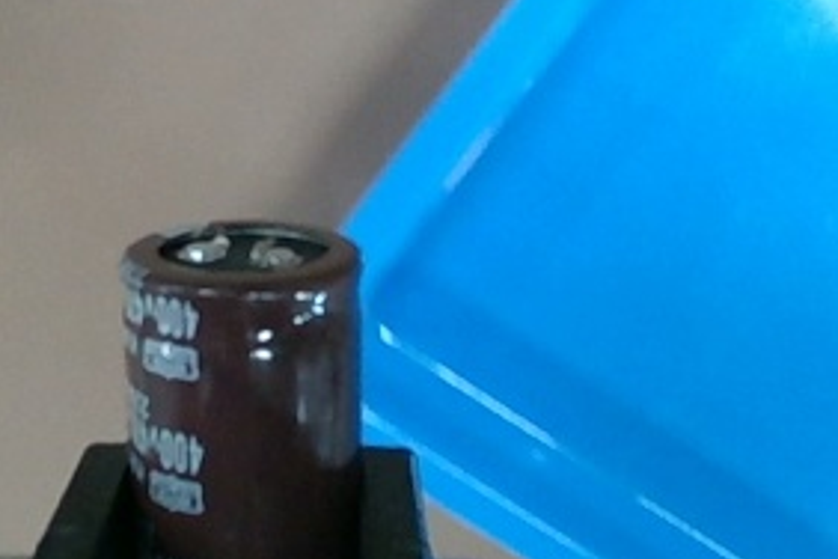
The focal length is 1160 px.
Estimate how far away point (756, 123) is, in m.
0.328
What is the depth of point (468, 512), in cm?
33.6
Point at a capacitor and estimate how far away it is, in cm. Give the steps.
Position in the image: (242, 489)
Endpoints: (133, 492), (356, 491)
Apparent size = √((356 − 133)² + (492 − 491)²) = 223 px
Physical size ≈ 2.8 cm
Distance = focal length × physical size / apparent size = 1160 × 2.8 / 223 = 14.6 cm
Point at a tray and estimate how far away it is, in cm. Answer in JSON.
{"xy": [610, 162], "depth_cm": 33.4}
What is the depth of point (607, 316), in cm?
34.7
